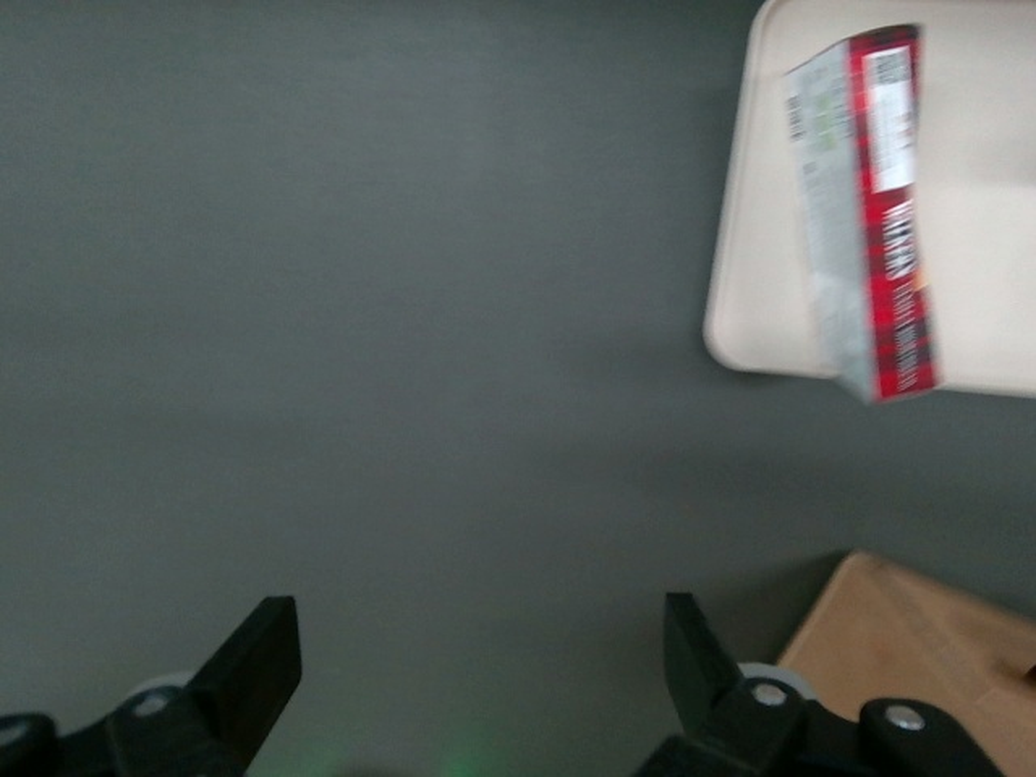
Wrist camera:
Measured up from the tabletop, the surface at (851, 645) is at 6.5 centimetres.
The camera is 49.5 centimetres above the tabletop.
